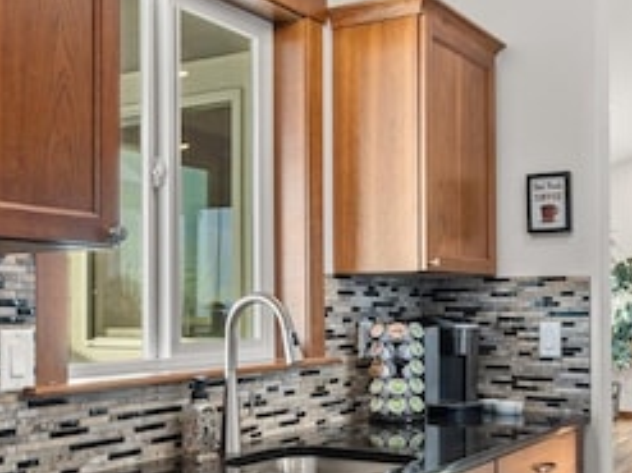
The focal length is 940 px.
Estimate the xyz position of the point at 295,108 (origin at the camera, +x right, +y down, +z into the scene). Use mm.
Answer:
(-60, -378, 2832)

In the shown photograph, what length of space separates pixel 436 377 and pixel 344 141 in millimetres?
844

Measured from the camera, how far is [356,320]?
3.03 meters

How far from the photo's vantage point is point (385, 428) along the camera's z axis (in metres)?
2.74

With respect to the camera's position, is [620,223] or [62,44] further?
[620,223]

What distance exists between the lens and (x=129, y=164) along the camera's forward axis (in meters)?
2.31

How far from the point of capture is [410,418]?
114 inches

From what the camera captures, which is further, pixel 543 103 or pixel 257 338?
pixel 543 103

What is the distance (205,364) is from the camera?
2.48m

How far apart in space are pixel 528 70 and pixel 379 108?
0.67 metres

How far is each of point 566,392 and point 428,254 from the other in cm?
72

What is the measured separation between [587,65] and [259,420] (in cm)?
160

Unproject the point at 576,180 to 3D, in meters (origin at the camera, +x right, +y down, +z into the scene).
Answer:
(0.86, -0.18, 3.11)

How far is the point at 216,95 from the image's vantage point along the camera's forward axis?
2.68 m

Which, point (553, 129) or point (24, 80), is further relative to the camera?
point (553, 129)

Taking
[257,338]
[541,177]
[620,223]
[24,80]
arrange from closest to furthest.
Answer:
1. [24,80]
2. [257,338]
3. [541,177]
4. [620,223]

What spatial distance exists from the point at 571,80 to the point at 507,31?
30cm

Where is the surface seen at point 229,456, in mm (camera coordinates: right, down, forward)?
(-206, 524, 2215)

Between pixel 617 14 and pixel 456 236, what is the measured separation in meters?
3.22

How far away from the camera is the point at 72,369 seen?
2.06 metres

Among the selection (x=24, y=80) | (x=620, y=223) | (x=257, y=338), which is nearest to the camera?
(x=24, y=80)

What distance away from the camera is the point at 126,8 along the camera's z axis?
2362 mm

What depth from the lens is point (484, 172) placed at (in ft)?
10.4
